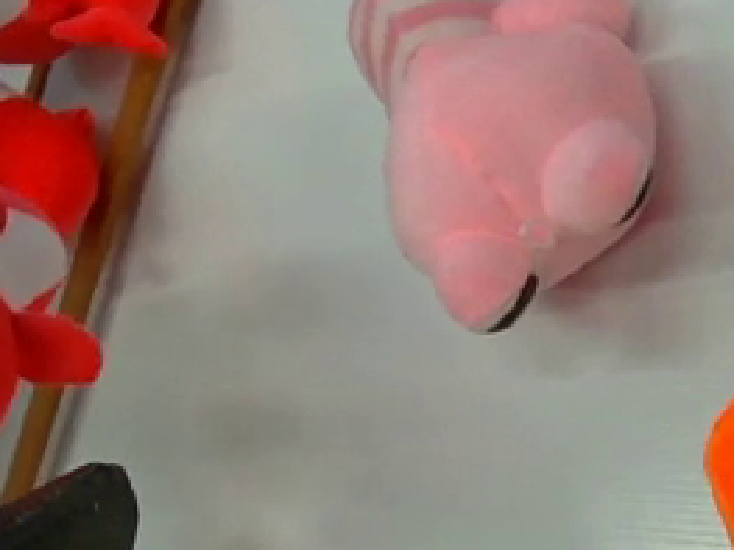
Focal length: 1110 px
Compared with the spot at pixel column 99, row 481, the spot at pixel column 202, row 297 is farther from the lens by 49.2 cm.
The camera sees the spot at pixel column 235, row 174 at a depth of 64.0 cm.
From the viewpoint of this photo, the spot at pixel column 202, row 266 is 64.0 cm away.
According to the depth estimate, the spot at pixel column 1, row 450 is 75.3 cm from the camera.
